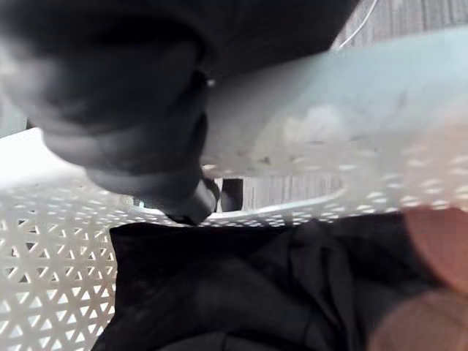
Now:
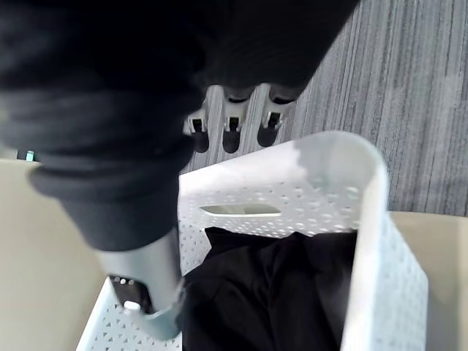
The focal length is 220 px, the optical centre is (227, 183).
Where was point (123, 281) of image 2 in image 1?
moved
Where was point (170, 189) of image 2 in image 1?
on the gripper
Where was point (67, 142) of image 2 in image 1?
on the gripper
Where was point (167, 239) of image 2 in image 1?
on the gripper
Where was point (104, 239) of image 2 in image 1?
on the gripper
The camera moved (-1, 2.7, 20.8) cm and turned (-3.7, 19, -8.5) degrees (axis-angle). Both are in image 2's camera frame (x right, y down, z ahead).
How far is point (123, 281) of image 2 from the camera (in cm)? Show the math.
In image 1: it moved, so can't triangulate
Depth ≈ 8.1 cm
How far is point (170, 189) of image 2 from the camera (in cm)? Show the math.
In image 1: it moves with the camera, so can't triangulate
Depth ≈ 6.2 cm
